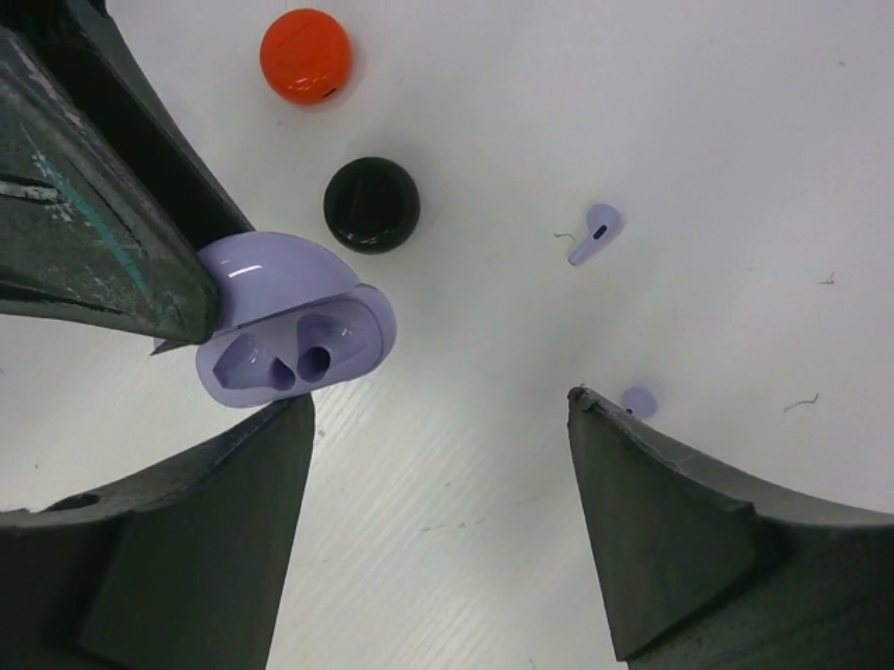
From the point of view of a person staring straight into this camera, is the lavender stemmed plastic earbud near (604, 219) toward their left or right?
left
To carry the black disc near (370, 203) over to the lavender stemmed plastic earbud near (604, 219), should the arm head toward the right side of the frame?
yes
